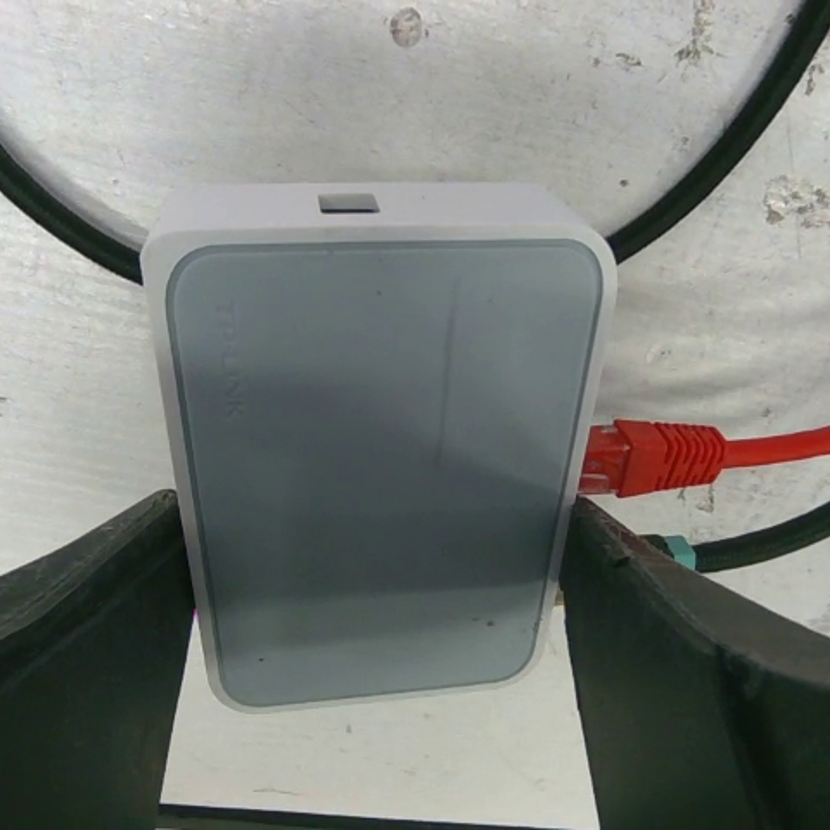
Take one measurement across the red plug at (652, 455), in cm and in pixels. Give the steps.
Actual size ≈ 1.3 cm
Edges: (651, 491), (654, 424)
Size in the image = √((654 − 651)² + (491 − 424)²) = 67 px
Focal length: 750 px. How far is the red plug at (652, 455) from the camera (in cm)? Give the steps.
Depth = focal length × actual size / size in the image = 750 × 1.3 / 67 = 14.6 cm
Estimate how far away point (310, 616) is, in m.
0.14
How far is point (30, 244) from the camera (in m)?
0.16
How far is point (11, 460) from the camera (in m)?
0.18
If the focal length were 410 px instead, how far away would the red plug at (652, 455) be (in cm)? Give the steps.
Depth = focal length × actual size / size in the image = 410 × 1.3 / 67 = 8.0 cm
